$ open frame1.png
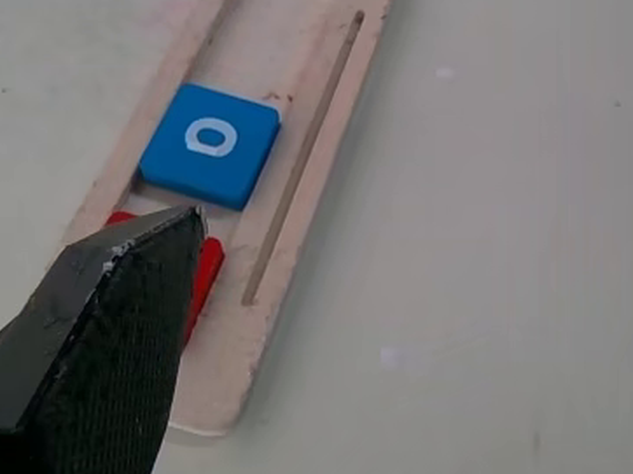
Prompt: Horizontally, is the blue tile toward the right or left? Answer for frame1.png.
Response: Left

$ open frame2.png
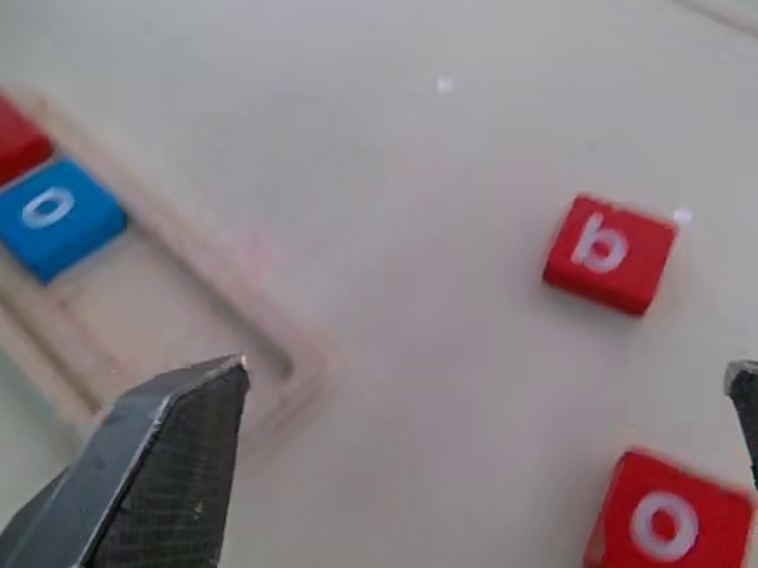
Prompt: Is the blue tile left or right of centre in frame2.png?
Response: Left

